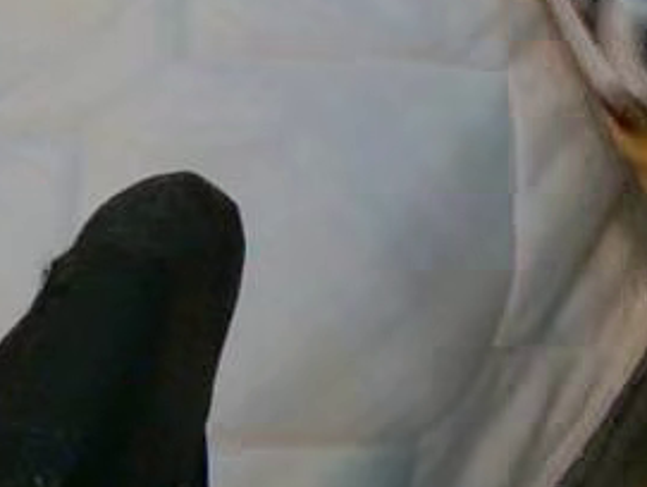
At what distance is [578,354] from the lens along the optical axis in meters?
0.31

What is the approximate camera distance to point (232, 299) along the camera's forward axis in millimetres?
102

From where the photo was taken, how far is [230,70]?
0.893 ft

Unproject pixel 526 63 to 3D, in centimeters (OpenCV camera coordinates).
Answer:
(6.1, -5.4, 28.9)

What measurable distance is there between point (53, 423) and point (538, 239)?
23.8 centimetres

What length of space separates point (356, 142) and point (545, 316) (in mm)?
81

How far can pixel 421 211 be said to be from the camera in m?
0.27

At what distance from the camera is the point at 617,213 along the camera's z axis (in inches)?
11.87

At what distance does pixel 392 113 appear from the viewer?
274 millimetres

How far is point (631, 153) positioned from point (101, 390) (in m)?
0.24

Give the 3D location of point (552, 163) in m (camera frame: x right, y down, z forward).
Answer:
(0.069, -0.024, 0.290)

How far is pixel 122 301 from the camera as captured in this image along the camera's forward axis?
0.248 ft

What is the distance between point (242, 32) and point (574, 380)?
0.15m

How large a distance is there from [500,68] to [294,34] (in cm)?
6.2

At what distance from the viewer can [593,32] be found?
0.27 metres

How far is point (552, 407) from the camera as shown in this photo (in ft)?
1.01

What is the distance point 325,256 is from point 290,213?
0.049ft

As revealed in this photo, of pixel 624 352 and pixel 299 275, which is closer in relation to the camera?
pixel 299 275

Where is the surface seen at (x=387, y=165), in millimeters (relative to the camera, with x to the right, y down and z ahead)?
(18, -21, 270)

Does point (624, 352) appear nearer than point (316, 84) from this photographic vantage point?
No
